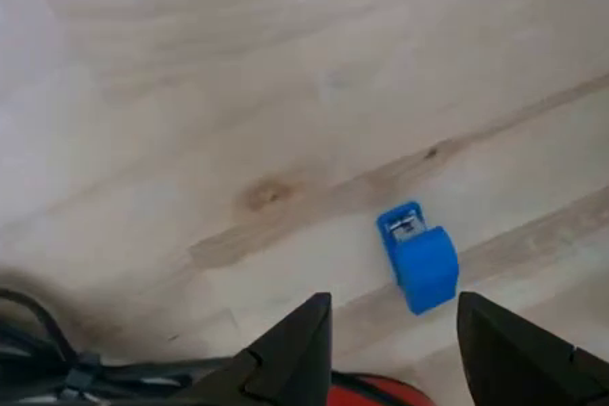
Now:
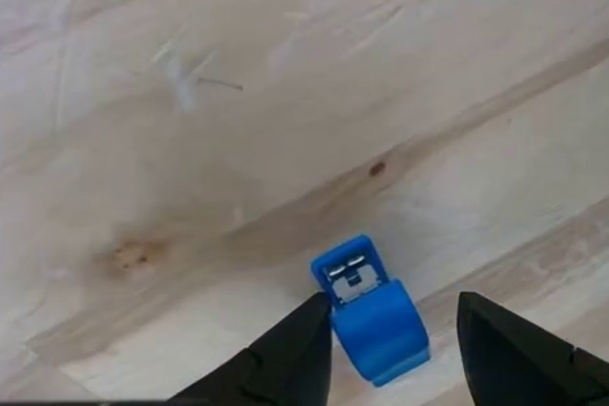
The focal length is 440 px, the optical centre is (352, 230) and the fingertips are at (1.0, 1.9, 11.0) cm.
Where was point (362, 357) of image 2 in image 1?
[408, 286]
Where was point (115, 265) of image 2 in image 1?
[257, 200]
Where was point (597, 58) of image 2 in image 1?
[584, 93]
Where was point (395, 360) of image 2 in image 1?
[433, 291]
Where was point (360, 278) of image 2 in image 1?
[413, 227]
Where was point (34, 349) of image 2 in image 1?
[192, 254]
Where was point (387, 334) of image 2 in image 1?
[429, 271]
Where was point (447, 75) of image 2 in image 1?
[485, 94]
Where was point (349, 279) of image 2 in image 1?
[405, 228]
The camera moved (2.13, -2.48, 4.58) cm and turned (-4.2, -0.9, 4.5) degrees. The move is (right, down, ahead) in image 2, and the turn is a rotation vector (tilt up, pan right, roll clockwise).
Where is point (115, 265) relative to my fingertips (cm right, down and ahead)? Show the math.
Same point in image 1: (257, 200)
Lens distortion: small
Corrected for the turn = (257, 200) rotated by (4.2, 0.9, -4.5) degrees = (260, 175)
Disparity in x = 260 - 115 = 145 px
Pixels from centre = 260 - 352 = -92 px
Depth = (focal length * move right - pixels from centre * move ahead) / disparity = (440 * 2.13 - (-92) * 4.58) / 145 = (937.2 - (-421.36)) / 145 = 1358.56 / 145 = 9.4 cm
Right of the camera = (x - centre x) * depth / focal length = (115 - 352) * 9.4 / 440 = -5.1 cm
Down from the camera = (y - centre y) * depth / focal length = (265 - 230) * 9.4 / 440 = 0.7 cm
From the fingertips = (right, down, depth) - fingertips = (-5.1, 0.7, 9.4) - (1.0, 1.9, 11.0) = (-6.1, -1.2, -1.6) cm
Is that point where the fingertips would close? no
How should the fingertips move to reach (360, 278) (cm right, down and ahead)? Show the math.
Same point in image 1: (413, 227)
Lens distortion: small
Corrected for the turn = (413, 227) rotated by (4.2, 0.9, -4.5) degrees = (419, 190)
Disparity in y = 190 - 278 = -88 px
Pixels from centre = 190 - 230 = -40 px
Depth = (focal length * move down - pixels from centre * move ahead) / disparity = (440 * (-2.48) - (-40) * 4.58) / (-88) = (-1091.2 - (-183.2)) / (-88) = -908 / (-88) = 10.3 cm
Right of the camera = (x - centre x) * depth / focal length = (360 - 352) * 10.3 / 440 = 0.2 cm
Down from the camera = (y - centre y) * depth / focal length = (278 - 230) * 10.3 / 440 = 1.1 cm
From the fingertips = (right, down, depth) - fingertips = (0.2, 1.1, 10.3) - (1.0, 1.9, 11.0) = (-0.8, -0.8, -0.7) cm
Is that point where the fingertips would close? yes
